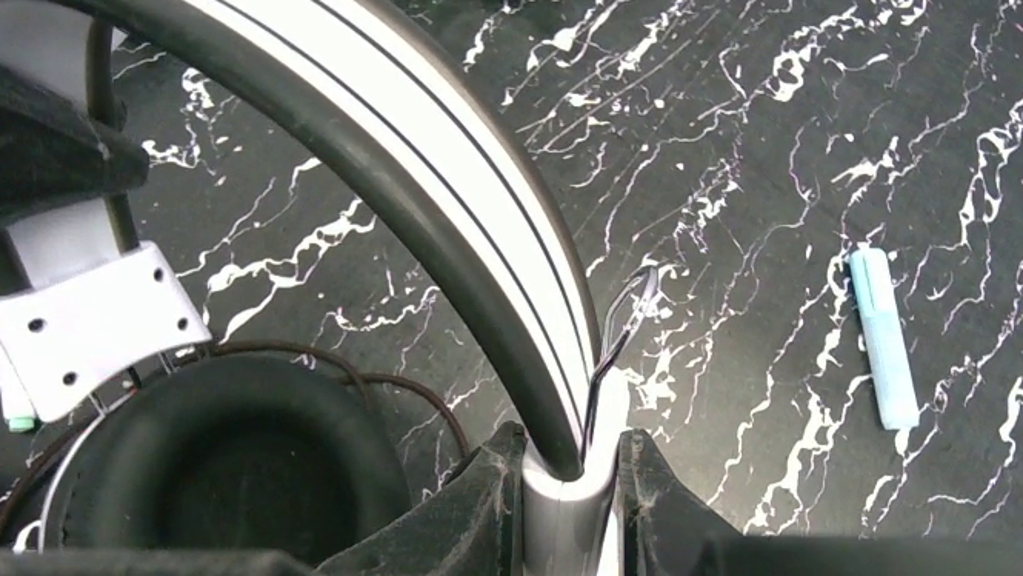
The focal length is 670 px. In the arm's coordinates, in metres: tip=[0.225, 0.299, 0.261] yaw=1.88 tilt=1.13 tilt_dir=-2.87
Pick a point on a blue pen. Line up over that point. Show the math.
Blue pen: at (869, 267)
Going straight down, the gripper lands at: (575, 441)
Error right in the picture ≈ 0.198 m
Error up in the picture ≈ 0.147 m
Picture right, in the arm's axes = (cos(yaw), sin(yaw)) = (cos(1.88), sin(1.88)) = (-0.304, 0.953)
Picture up, in the arm's axes = (-sin(yaw), cos(yaw)) = (-0.953, -0.304)
Move = error right × picture right + error up × picture up = 0.198 × (-0.304, 0.953) + 0.147 × (-0.953, -0.304) = (-0.200, 0.144) m
New position = tip + move = (0.225, 0.299) + (-0.200, 0.144) = (0.025, 0.443) m
Distance to move = √((-0.200)² + 0.144²) = 0.246 m
Lined up before the move (within 0.02 m)? 0.246 ≥ 0.02, so no
